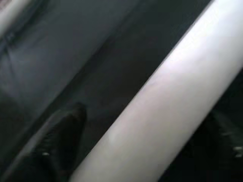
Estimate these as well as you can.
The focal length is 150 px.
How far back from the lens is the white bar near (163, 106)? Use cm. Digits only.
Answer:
6.9
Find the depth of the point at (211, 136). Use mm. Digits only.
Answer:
69
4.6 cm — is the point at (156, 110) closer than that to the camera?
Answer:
No.
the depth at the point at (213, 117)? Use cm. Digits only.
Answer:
7.0
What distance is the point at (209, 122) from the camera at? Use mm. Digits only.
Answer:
71
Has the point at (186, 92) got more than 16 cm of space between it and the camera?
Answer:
No.
